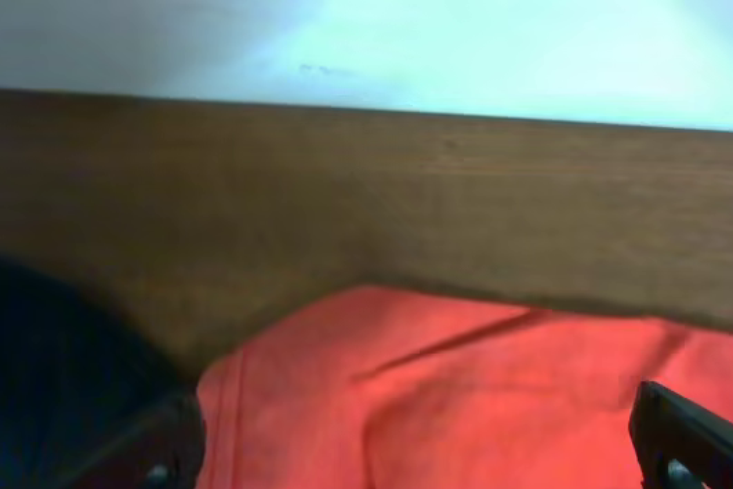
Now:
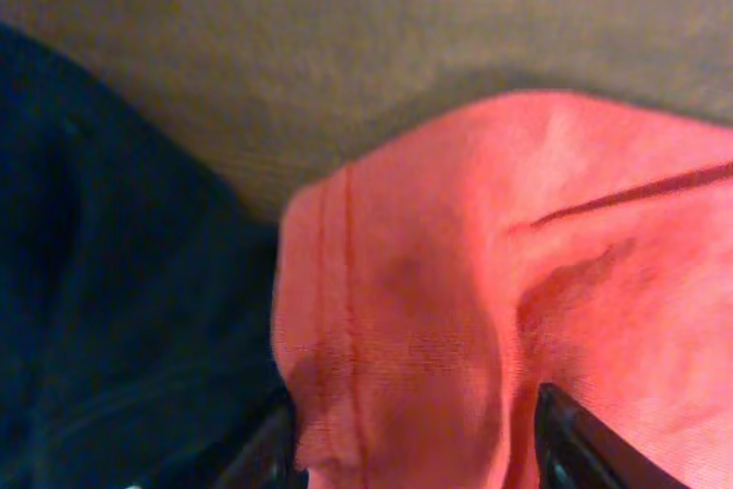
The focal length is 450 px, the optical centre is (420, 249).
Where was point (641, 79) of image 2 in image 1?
[445, 269]
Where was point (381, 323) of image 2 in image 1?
[260, 457]
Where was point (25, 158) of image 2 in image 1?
[23, 360]
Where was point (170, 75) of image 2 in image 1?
[130, 283]
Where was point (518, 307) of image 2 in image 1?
[364, 436]
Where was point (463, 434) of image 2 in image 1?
out of view
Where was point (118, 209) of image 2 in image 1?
[83, 389]
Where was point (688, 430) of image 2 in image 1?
out of view
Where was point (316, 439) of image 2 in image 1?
out of view
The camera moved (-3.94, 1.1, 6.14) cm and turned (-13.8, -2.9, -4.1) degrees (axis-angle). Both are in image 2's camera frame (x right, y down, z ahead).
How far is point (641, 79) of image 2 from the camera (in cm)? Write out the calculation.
In image 1: (445, 269)
Lens distortion: small
Without the rotation = (445, 269) rotated by (13.8, 2.9, 4.1) degrees = (471, 162)
Parallax in x = 471 − 641 = -170 px
Pixels from centre = 471 − 420 = 51 px
Depth = (focal length × move right − pixels from centre × move ahead) ÷ parallax = (450 × (-3.94) − 51 × 6.14) ÷ (-170) = (-1773 − 313.14) ÷ (-170) = -2086.14 ÷ (-170) = 12.3 cm
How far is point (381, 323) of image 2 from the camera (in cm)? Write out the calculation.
In image 1: (260, 457)
Lens distortion: small
Without the rotation = (260, 457) rotated by (13.8, 2.9, 4.1) degrees = (286, 325)
Parallax in x = 286 − 381 = -95 px
Pixels from centre = 286 − 420 = -134 px
Depth = (focal length × move right − pixels from centre × move ahead) ÷ parallax = (450 × (-3.94) − (-134) × 6.14) ÷ (-95) = (-1773 − (-822.76)) ÷ (-95) = -950.24 ÷ (-95) = 10.0 cm
